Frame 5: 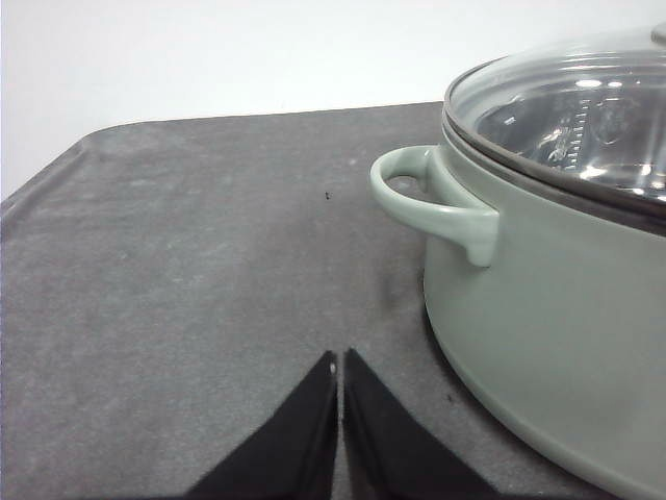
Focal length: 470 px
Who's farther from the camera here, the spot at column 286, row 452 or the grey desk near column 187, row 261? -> the grey desk near column 187, row 261
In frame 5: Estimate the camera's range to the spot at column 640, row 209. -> 13.6 cm
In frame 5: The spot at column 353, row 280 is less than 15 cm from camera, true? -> no
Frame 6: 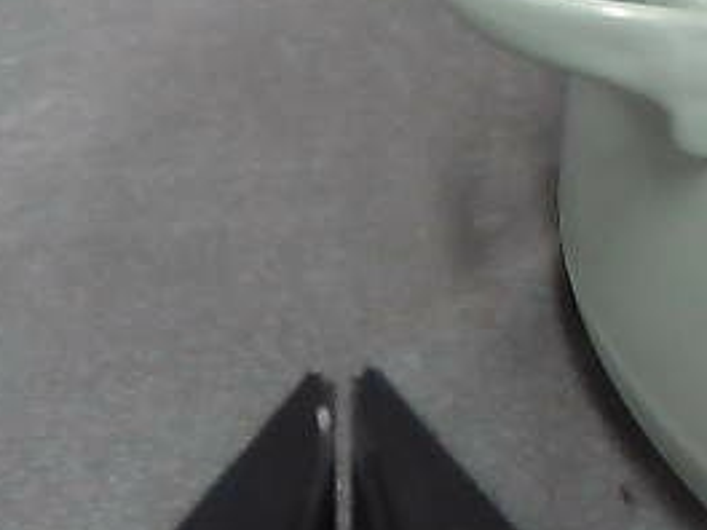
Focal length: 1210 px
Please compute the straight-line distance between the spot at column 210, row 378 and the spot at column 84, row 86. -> 15.3 cm
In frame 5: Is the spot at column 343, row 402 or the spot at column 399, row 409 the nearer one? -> the spot at column 399, row 409
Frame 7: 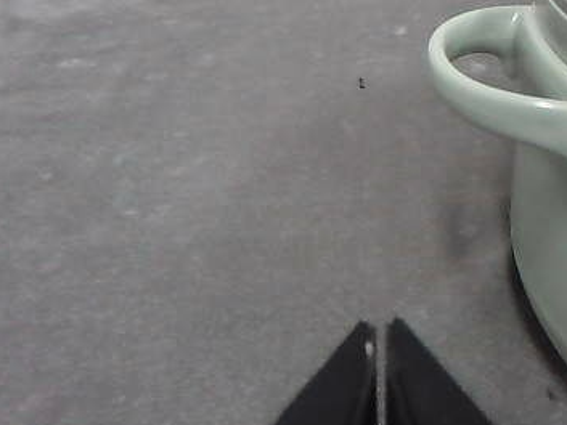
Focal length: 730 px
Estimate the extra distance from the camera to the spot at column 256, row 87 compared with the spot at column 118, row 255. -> 12.9 cm
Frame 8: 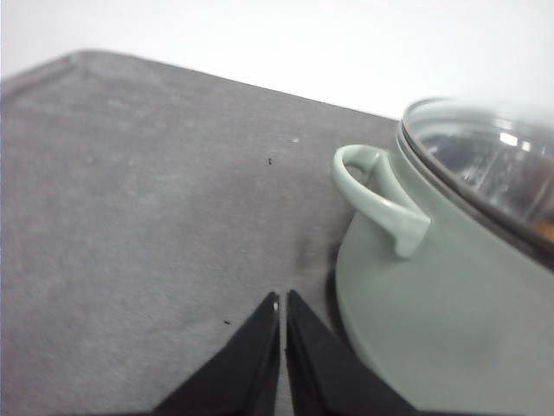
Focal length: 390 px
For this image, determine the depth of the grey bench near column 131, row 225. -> 32.3 cm
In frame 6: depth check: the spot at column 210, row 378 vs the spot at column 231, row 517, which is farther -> the spot at column 210, row 378
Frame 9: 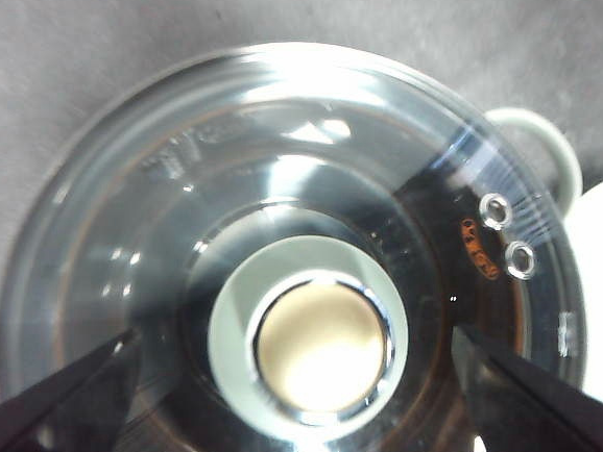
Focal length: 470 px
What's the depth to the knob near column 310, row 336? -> 14.2 cm
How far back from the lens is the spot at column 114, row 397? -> 10.8 cm
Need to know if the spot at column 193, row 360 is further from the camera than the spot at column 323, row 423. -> yes
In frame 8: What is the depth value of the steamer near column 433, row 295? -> 18.9 cm
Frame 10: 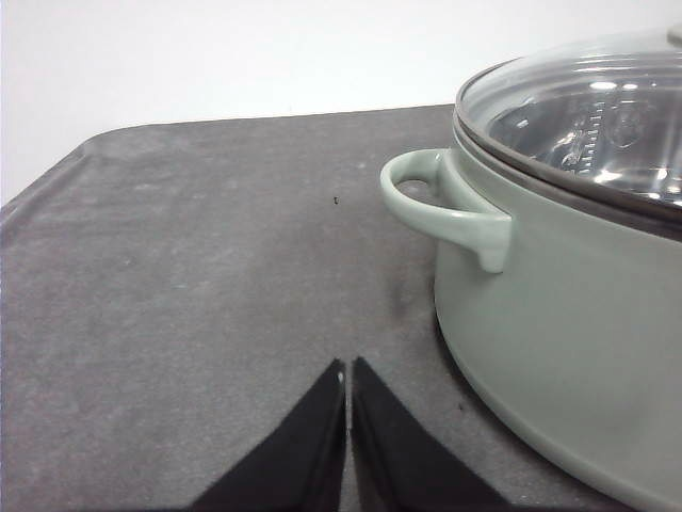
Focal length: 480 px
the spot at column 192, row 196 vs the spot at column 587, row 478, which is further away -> the spot at column 192, row 196
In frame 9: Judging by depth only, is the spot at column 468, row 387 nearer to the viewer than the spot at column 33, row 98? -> yes
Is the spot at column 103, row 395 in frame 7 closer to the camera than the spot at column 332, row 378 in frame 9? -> no
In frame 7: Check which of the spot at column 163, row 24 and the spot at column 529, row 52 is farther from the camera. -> the spot at column 163, row 24
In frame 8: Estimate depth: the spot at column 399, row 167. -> 21.0 cm
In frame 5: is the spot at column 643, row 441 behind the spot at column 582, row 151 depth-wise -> no
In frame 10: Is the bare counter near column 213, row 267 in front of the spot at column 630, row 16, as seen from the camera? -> yes
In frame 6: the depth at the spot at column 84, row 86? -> 41.4 cm
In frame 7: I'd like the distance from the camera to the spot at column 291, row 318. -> 30.8 cm
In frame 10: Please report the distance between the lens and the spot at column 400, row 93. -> 71.0 cm
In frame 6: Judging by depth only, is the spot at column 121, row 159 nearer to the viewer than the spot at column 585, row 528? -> no
